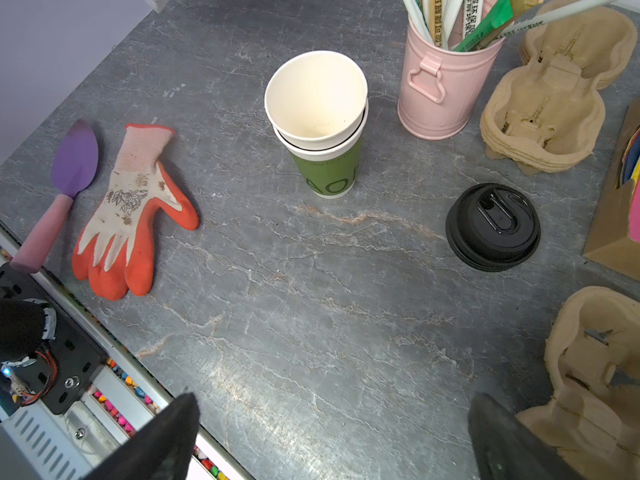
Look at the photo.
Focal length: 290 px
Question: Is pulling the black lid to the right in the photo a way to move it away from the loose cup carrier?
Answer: No

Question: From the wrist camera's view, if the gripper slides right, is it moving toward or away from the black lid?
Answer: Toward

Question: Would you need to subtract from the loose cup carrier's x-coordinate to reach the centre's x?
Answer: Yes

